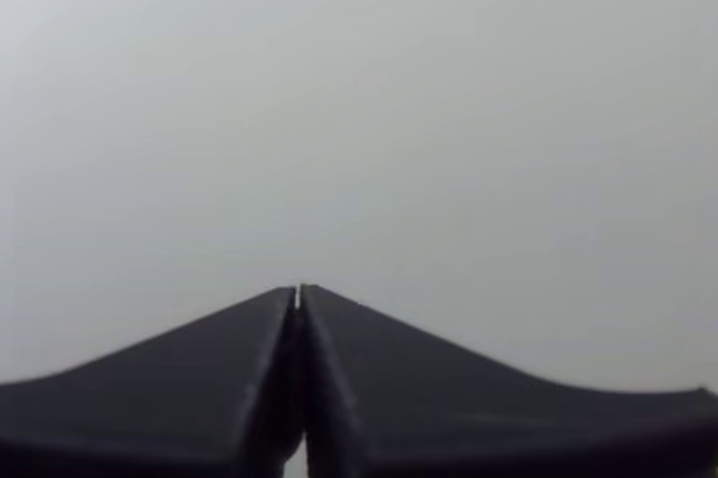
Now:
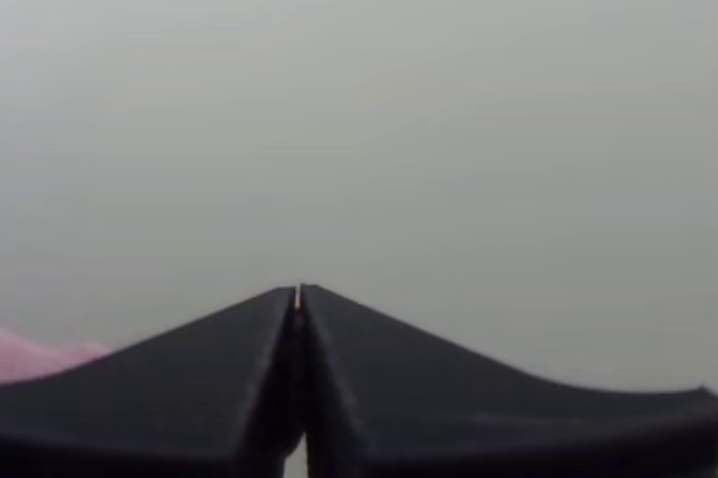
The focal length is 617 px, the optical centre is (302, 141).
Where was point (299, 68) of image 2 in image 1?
[236, 190]
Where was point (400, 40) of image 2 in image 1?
[340, 135]
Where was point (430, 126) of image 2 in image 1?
[392, 221]
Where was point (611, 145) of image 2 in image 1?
[595, 192]
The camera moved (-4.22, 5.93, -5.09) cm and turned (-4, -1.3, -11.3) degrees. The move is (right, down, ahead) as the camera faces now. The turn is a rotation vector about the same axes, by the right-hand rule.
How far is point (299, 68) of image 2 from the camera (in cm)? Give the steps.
In image 1: (236, 190)
Lens distortion: small
Without the rotation = (236, 190) rotated by (4, 1.3, 11.3) degrees = (246, 135)
Parallax in y = 135 − 68 = 67 px
Pixels from centre = 135 − 141 = -6 px
Depth = (focal length × move down − pixels from centre × move ahead) / parallax = (617 × 5.93 − (-6) × (-5.09)) / 67 = (3658.81 − 30.54) / 67 = 3628.27 / 67 = 54.2 cm
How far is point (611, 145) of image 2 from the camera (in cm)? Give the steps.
In image 1: (595, 192)
Lens distortion: too large to triangulate
Depth ≈ 56.4 cm
